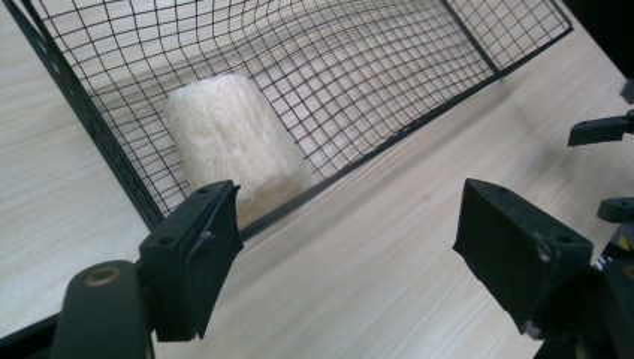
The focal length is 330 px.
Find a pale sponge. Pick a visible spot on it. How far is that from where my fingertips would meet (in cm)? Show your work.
Where the fingertips would meet: at (344, 201), depth: about 11.4 cm
Pale sponge: at (237, 145), depth: about 16.5 cm
Ahead = object depth - fingertip depth = 16.5 - 11.4 = 5.1 cm
Right of the fingertips: about -5.0 cm
Down from the fingertips: about -2.5 cm
Total distance = sqrt(ahead^2 + right^2 + down^2) = sqrt(5.1^2 + (-5.0)^2 + (-2.5)^2) = 7.6 cm
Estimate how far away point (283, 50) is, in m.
0.27
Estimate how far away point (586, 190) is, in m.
0.34
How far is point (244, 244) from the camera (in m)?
0.21
